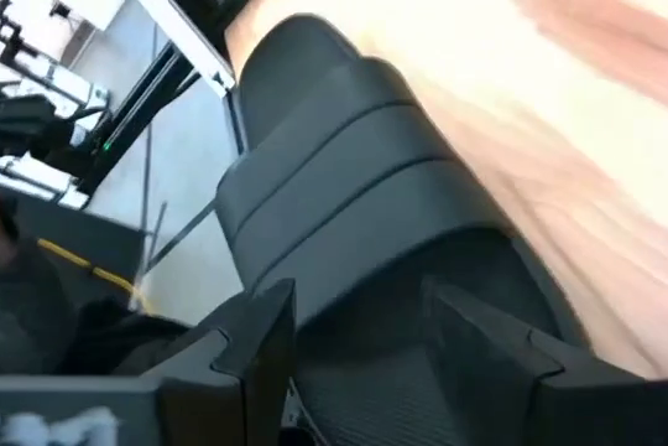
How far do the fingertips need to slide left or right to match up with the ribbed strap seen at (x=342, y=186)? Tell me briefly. Roughly 0.3 cm left for the ribbed strap seen at (x=342, y=186).
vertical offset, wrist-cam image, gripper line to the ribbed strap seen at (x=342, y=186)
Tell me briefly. Estimate: 2.0 cm up.
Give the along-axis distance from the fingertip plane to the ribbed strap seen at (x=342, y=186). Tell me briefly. 3.5 cm.
